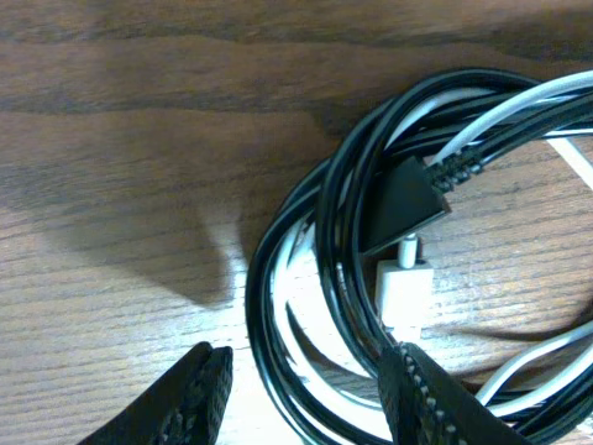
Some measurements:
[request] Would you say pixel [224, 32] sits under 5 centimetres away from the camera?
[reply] No.
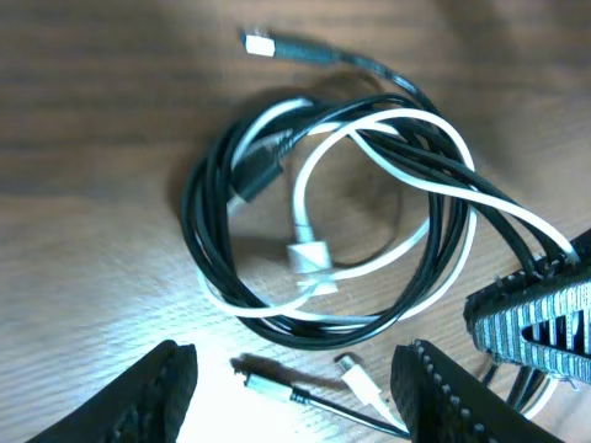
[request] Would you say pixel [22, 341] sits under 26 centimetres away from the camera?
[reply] Yes.
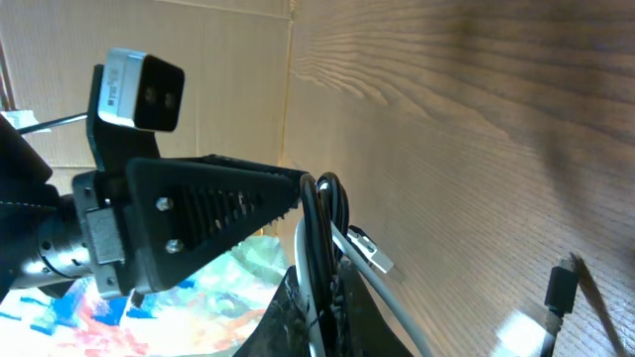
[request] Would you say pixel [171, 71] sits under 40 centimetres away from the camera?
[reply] Yes.
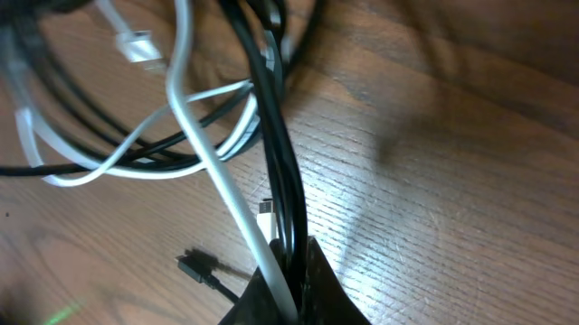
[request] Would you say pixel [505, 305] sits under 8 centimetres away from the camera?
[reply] No.
